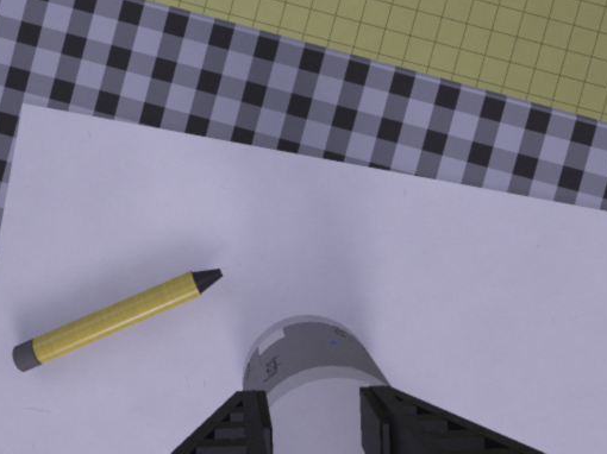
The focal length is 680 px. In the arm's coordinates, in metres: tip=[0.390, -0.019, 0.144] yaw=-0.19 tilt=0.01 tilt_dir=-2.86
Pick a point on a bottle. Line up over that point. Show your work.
Bottle: at (312, 384)
Spot straight below the gripper: (264, 262)
Gap right in the picture: about 0.012 m
Gap up in the picture: about -0.030 m
Picture right, in the arm's axes = (cos(yaw), sin(yaw)) = (cos(-0.19), sin(-0.19)) = (0.982, -0.189)
Picture up, in the arm's axes = (-sin(yaw), cos(yaw)) = (0.189, 0.982)
Move = gap right * picture right + gap up * picture up = 0.012 * (0.982, -0.189) + (-0.030) * (0.189, 0.982) = (0.006, -0.032) m
New position = tip + move = (0.390, -0.019) + (0.006, -0.032) = (0.396, -0.051) m
Distance to move = sqrt(0.006^2 + (-0.032)^2) = 0.033 m
Lined up before the move (within 0.02 m)? 0.033 >= 0.02, so no
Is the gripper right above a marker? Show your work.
Marker: at (114, 317)
Spot straight below the gripper: (264, 262)
Gap right in the picture: about -0.077 m
Gap up in the picture: about -0.023 m
Picture right, in the arm's axes = (cos(yaw), sin(yaw)) = (cos(-0.19), sin(-0.19)) = (0.982, -0.189)
Picture up, in the arm's axes = (-sin(yaw), cos(yaw)) = (0.189, 0.982)
Move = gap right * picture right + gap up * picture up = -0.077 * (0.982, -0.189) + (-0.023) * (0.189, 0.982) = (-0.080, -0.008) m
New position = tip + move = (0.390, -0.019) + (-0.080, -0.008) = (0.310, -0.027) m
Distance to move = sqrt((-0.080)^2 + (-0.008)^2) = 0.080 m
Lined up (within 0.02 m)? 0.080 >= 0.02, so no
